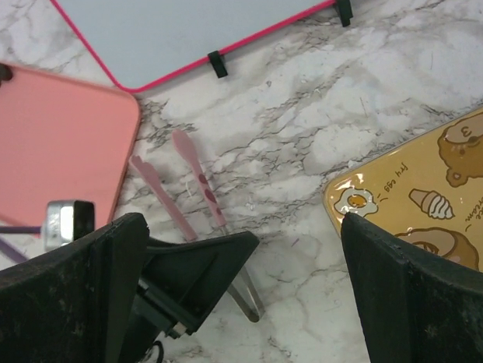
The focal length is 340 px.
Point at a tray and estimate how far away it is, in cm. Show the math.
Position in the image: (45, 136)
Opposite edges: (18, 225), (61, 76)
Span in pixels = sqrt((61 - 18)^2 + (225 - 76)^2) = 155 px
Physical span ≈ 21.9 cm
Depth = focal length * physical span / span in pixels = 340 * 21.9 / 155 = 48.0 cm
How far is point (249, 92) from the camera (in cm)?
40.4
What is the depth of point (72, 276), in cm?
9.1
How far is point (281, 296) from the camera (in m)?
0.373
